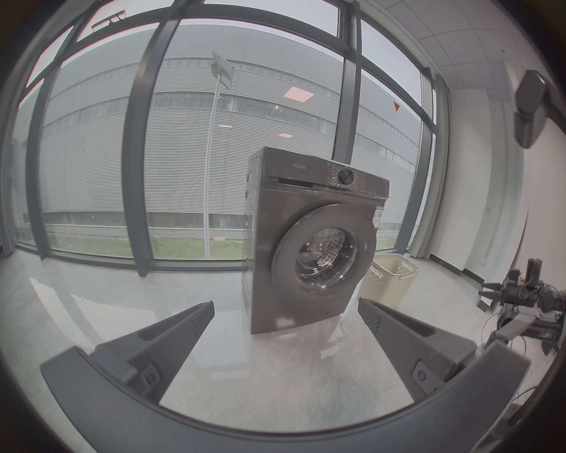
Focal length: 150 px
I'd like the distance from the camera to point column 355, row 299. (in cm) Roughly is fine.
100 centimeters

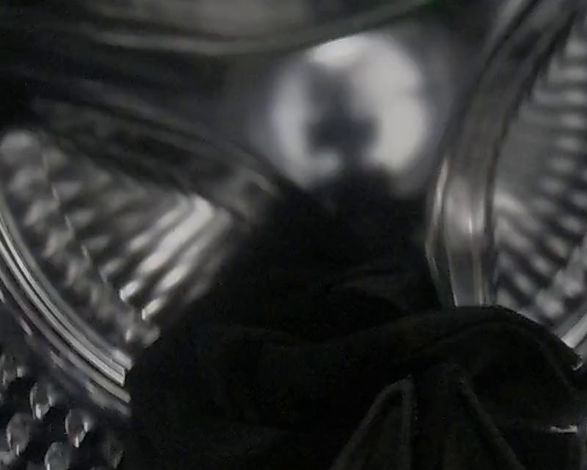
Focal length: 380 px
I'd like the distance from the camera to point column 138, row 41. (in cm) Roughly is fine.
16 centimeters

